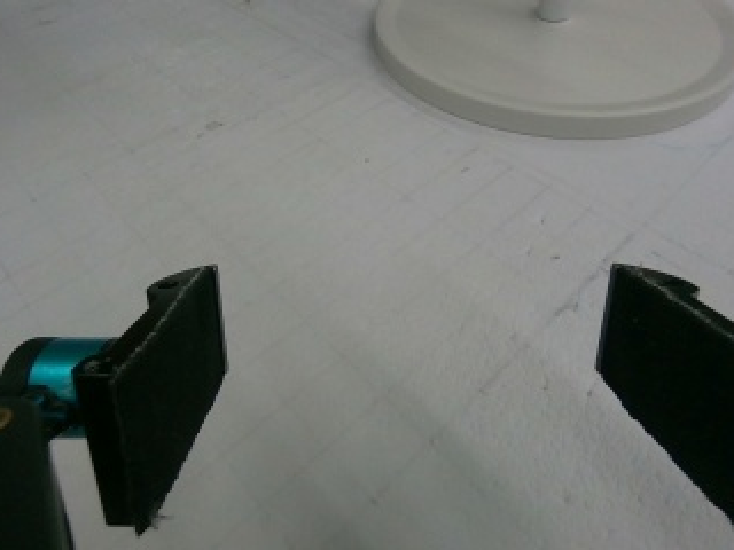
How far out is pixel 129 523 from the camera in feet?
0.22

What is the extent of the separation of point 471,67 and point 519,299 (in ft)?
0.46

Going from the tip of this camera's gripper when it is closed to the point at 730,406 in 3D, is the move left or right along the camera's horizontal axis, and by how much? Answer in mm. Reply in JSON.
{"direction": "right", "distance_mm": 45}

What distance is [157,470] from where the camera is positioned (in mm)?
73

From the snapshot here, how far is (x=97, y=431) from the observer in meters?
0.06

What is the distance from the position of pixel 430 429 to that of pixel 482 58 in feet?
0.66

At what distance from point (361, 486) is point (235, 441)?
4.0cm

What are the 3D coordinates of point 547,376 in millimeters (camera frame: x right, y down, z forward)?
(58, 33, 161)

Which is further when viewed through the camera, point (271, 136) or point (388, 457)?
point (271, 136)

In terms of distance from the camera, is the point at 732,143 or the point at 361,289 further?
the point at 732,143

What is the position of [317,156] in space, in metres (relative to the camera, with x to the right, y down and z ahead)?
(-0.023, -0.056, 0.234)

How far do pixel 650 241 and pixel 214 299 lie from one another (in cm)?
17.1

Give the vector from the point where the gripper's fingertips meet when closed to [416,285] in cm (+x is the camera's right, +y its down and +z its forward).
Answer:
(1.1, -0.3, 7.3)

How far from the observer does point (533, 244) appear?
0.645ft

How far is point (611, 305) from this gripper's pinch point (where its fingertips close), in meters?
0.04

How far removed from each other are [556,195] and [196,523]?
181mm

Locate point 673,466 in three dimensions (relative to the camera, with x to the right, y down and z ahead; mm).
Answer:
(87, 54, 142)

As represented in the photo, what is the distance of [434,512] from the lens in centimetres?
13.6

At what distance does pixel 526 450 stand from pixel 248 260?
11.9 cm

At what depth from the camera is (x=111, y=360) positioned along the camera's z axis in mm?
67

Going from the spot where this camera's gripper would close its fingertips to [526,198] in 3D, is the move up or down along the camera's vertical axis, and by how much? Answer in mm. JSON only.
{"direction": "up", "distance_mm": 39}

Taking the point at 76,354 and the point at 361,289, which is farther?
the point at 361,289

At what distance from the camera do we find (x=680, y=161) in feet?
0.74

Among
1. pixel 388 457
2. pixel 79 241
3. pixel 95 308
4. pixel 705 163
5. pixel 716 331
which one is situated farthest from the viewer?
pixel 705 163

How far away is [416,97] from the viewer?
0.864ft

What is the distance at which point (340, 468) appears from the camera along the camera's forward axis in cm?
14.4

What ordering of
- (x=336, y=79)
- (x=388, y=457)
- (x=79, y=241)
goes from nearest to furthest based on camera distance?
1. (x=388, y=457)
2. (x=79, y=241)
3. (x=336, y=79)
